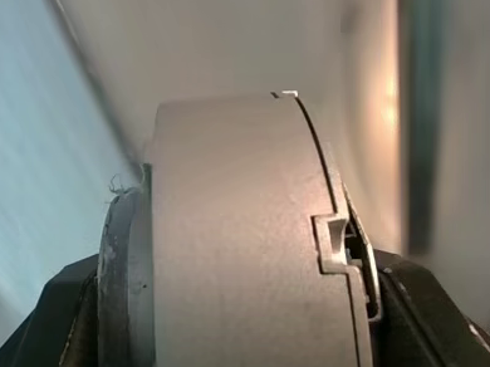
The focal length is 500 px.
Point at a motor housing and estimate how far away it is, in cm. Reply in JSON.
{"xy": [243, 307], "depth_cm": 6.6}
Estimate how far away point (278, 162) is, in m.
0.078
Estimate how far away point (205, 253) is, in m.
0.070
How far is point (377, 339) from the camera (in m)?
0.076
